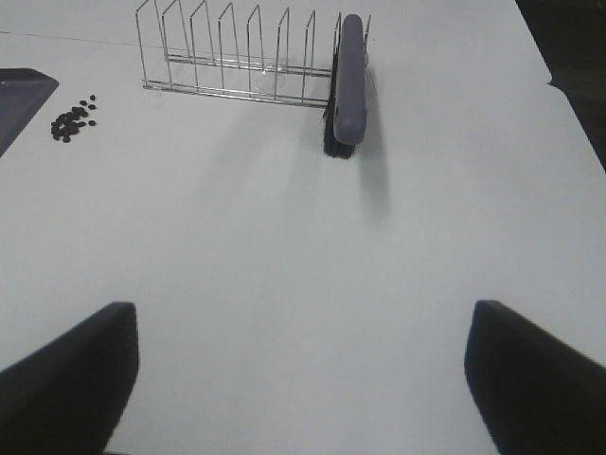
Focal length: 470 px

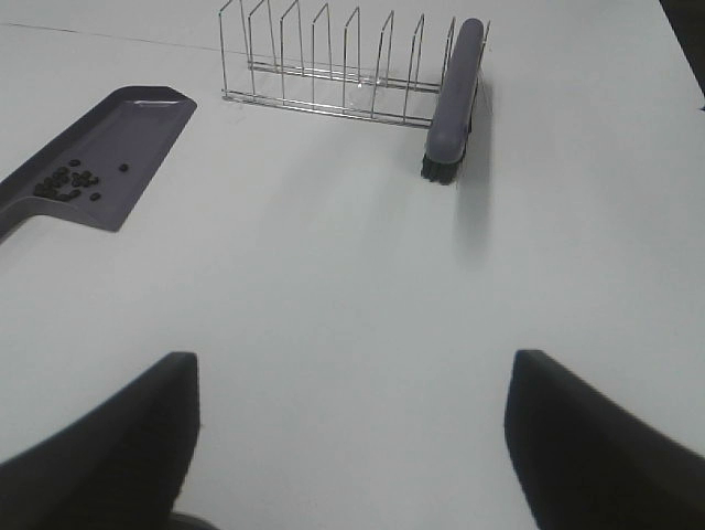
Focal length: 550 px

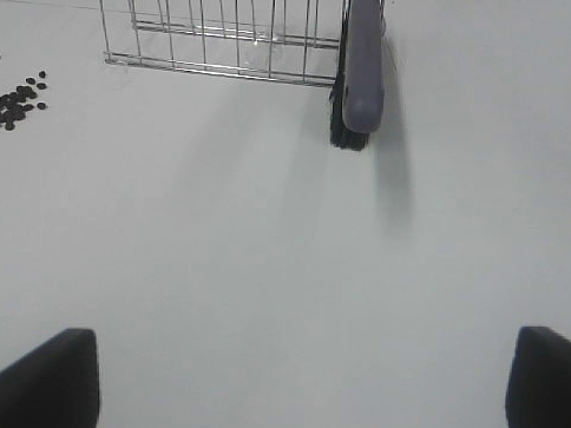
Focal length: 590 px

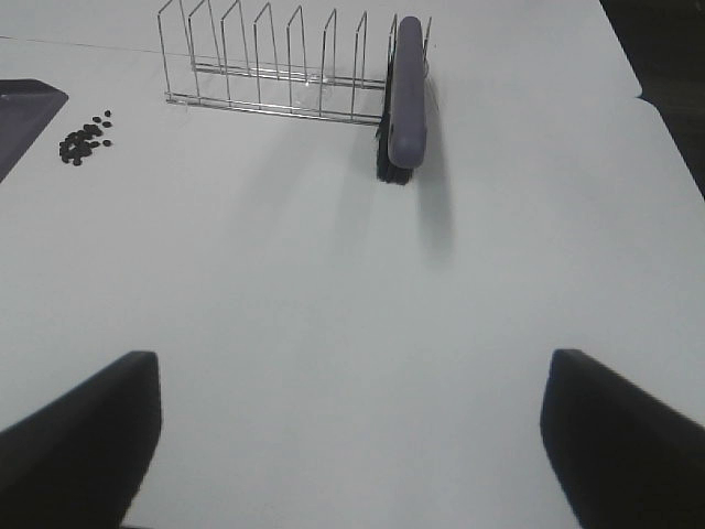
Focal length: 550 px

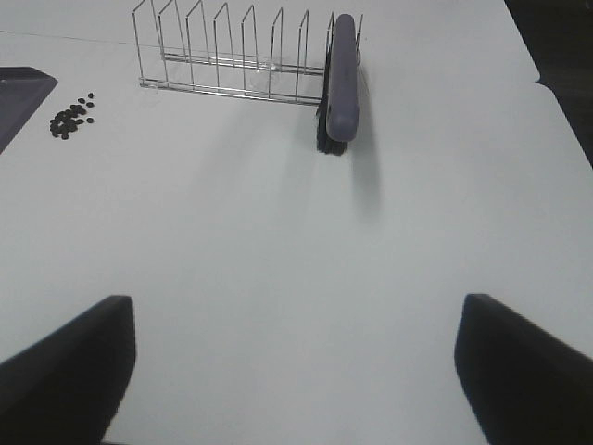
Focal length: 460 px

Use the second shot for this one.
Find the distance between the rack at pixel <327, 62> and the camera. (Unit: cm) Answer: Approx. 74.2 centimeters
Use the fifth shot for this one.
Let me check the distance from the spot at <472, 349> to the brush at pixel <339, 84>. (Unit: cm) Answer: Approx. 35.7 centimeters
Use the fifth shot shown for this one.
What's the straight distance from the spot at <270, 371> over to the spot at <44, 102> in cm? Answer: Approx. 47.6 centimeters
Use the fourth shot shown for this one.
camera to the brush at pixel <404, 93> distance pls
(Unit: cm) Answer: Approx. 44.9 centimeters
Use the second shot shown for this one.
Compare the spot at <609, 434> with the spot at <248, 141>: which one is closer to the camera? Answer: The spot at <609, 434>
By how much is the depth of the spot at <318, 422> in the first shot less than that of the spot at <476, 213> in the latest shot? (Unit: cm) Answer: 15.7 centimeters
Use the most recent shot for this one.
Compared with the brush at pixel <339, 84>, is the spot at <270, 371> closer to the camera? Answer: Yes
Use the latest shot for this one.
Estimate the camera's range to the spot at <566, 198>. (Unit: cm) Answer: Approx. 53.3 centimeters
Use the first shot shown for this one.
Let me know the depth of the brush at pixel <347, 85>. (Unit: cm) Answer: Approx. 43.7 centimeters
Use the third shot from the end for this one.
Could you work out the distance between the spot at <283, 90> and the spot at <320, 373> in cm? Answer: Approx. 34.1 centimeters
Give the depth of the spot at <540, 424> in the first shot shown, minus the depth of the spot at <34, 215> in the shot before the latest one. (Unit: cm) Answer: -41.7 centimeters
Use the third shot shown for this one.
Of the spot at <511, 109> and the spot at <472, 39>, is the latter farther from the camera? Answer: Yes
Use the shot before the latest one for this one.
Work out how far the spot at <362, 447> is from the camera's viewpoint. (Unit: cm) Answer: Approx. 37.1 centimeters
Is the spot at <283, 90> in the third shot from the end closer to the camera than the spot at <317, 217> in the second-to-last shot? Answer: No
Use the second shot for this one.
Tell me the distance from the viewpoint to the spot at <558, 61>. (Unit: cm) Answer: Approx. 76.5 centimeters
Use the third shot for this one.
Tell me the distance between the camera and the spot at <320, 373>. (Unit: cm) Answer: Approx. 39.8 centimeters
